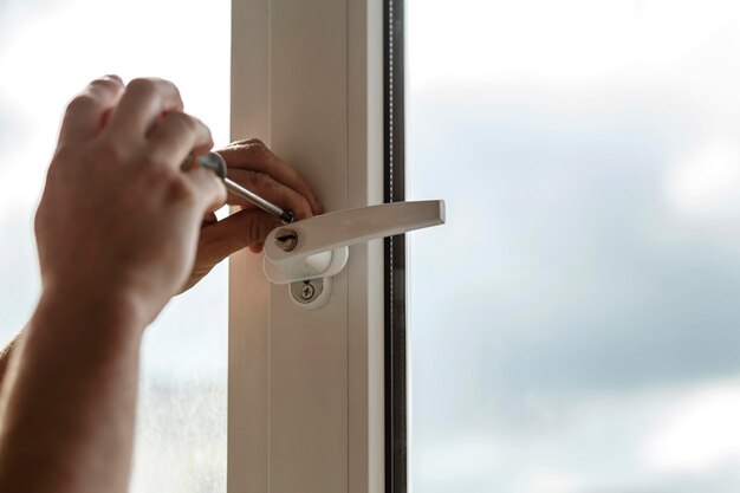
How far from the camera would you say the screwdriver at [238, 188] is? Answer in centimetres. roughly 98 cm
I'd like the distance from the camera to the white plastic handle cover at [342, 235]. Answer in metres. roughly 0.99 m
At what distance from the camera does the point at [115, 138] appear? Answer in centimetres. roughly 87 cm
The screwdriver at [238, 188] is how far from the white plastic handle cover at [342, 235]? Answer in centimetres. roughly 7 cm
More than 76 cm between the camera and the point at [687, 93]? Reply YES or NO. YES
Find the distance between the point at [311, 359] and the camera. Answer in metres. roughly 1.06 m
